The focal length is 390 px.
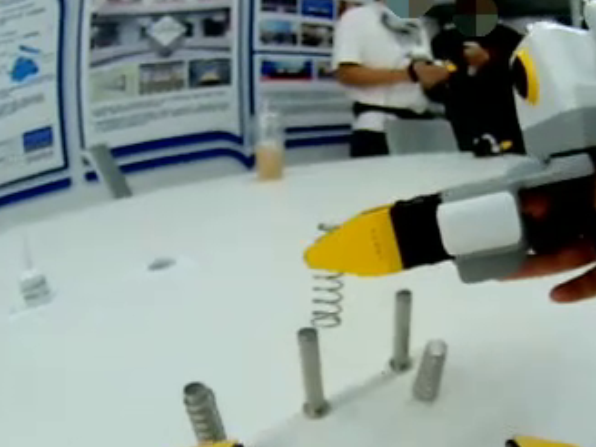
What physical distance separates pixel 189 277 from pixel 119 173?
1.024 metres

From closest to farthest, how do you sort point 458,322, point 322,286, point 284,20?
point 458,322, point 322,286, point 284,20

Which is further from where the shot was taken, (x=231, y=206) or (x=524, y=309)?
(x=231, y=206)

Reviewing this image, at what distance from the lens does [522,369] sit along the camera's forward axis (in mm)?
224

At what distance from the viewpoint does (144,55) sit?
188.9 centimetres

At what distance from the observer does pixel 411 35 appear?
1562 millimetres

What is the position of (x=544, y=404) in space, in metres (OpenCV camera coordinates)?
(0.153, 0.113, 0.187)

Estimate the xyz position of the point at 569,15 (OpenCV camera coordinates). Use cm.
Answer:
(175.1, -152.0, 187.7)

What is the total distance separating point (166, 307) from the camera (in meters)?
0.365

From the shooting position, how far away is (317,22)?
7.766ft

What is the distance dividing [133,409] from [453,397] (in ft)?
0.704

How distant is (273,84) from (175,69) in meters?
0.640

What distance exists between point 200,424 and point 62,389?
168mm

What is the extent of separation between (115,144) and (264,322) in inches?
77.56

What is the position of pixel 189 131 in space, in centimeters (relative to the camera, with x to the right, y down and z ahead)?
(-64.1, -53.8, 215.6)

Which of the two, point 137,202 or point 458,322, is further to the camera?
point 137,202

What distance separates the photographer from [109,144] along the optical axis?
192.4 centimetres

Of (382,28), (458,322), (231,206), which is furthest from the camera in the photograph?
(382,28)

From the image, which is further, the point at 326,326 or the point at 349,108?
the point at 349,108

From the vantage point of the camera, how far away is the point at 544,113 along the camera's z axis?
142 millimetres

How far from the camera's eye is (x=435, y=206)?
0.472 ft

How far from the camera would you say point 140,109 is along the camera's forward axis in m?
1.970

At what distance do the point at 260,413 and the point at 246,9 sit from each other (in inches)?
94.25
